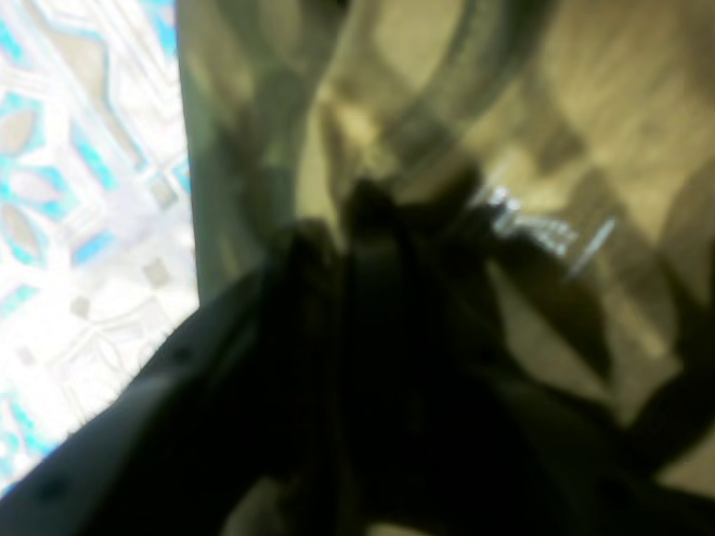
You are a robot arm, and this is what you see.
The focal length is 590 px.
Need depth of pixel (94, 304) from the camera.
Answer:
Its depth is about 17.3 centimetres.
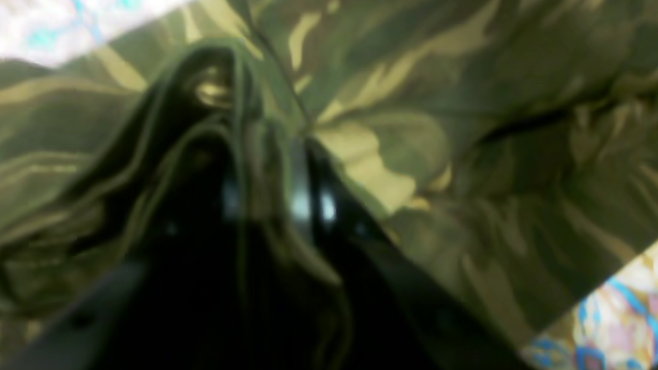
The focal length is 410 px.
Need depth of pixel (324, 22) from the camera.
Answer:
Its depth is about 20.7 centimetres.
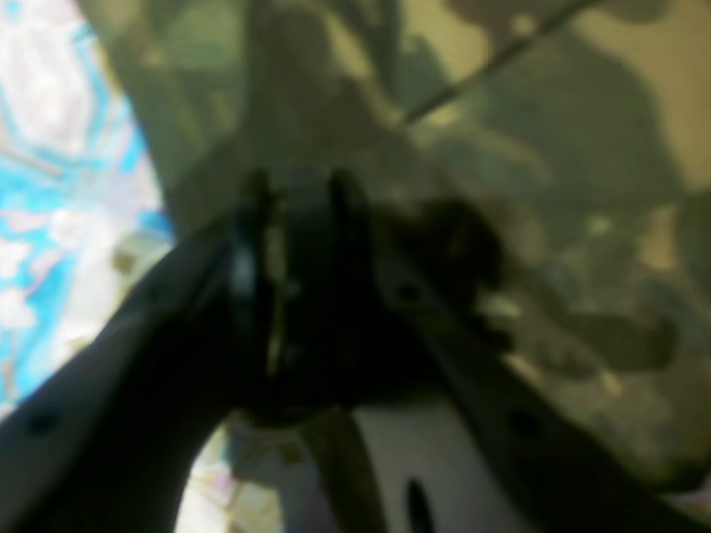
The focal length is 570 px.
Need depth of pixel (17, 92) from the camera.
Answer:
Its depth is about 16.3 centimetres.
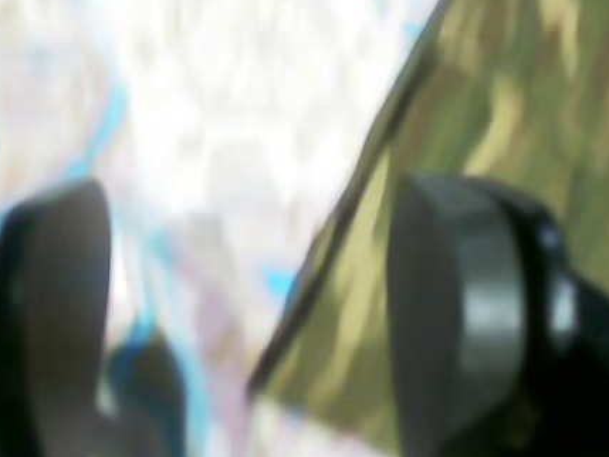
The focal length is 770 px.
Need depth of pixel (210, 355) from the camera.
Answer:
Its depth is about 19.7 centimetres.
